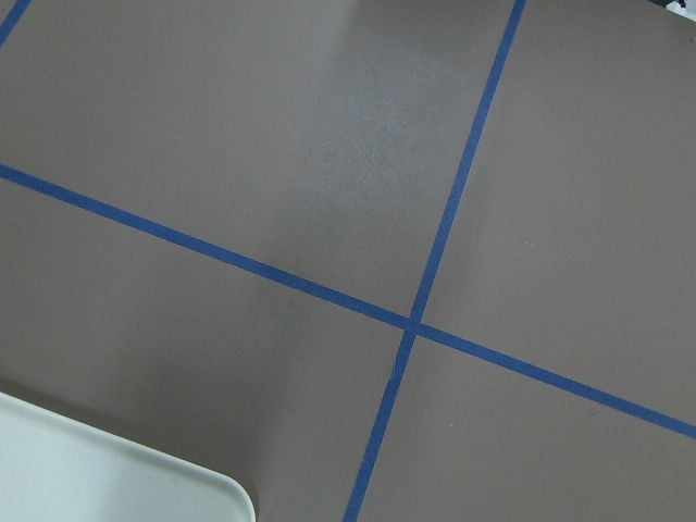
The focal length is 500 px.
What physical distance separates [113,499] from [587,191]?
456 millimetres

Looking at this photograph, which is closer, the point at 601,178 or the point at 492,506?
the point at 492,506

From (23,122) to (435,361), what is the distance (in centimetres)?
38.1

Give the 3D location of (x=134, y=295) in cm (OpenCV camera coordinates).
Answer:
(-16.3, 2.8, 38.3)

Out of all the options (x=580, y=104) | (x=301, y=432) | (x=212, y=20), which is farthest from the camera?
(x=580, y=104)

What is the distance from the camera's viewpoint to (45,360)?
1.195 feet

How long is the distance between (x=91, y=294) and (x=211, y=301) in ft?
0.290

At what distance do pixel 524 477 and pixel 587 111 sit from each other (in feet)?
1.093

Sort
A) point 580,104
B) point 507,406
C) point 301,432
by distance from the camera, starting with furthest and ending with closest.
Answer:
point 580,104 > point 507,406 > point 301,432

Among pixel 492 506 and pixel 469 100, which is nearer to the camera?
pixel 492 506

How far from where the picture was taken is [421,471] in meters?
0.383

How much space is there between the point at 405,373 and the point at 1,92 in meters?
0.395

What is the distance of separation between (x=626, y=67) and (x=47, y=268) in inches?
21.59

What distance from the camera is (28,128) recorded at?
1.309 ft

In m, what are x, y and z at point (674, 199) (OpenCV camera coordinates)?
(0.304, -0.056, 0.465)

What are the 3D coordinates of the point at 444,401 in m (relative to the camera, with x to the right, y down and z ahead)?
(0.076, 0.113, 0.396)

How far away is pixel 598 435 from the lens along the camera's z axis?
0.408 meters

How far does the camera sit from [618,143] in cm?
47.0

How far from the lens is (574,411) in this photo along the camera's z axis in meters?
0.409

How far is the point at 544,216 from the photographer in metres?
0.443

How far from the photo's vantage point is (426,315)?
1.344ft

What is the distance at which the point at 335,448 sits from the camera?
378mm
